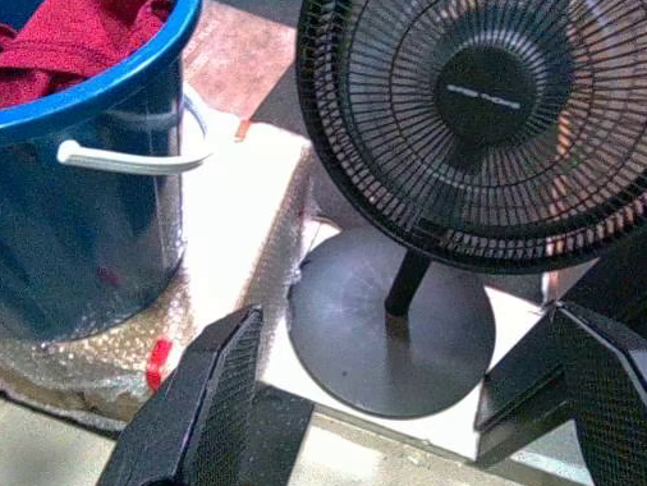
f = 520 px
Query: Distance from camera: which is greater, the surface at (588, 49) or the surface at (212, 241)?
a) the surface at (588, 49) b) the surface at (212, 241)
Result: b) the surface at (212, 241)
Query: Which has the lower depth value, the fan near (518, 104) or the surface at (226, 468)?
a) the surface at (226, 468) b) the fan near (518, 104)
Result: a) the surface at (226, 468)
Query: Find the depth of the surface at (448, 316).
a) 83 cm b) 36 cm c) 23 cm d) 54 cm
Result: a) 83 cm
Query: Range to the surface at (124, 164)?
a) 32 cm b) 49 cm
Result: a) 32 cm
Query: Which one is closer up, the surface at (19, 325) or the surface at (623, 466)?
a) the surface at (19, 325) b) the surface at (623, 466)
Result: b) the surface at (623, 466)
Query: How far would I have to move to get from the surface at (19, 325) to the fan near (518, 104) in a straight line?
a) 11 cm b) 47 cm c) 23 cm d) 96 cm
Result: b) 47 cm
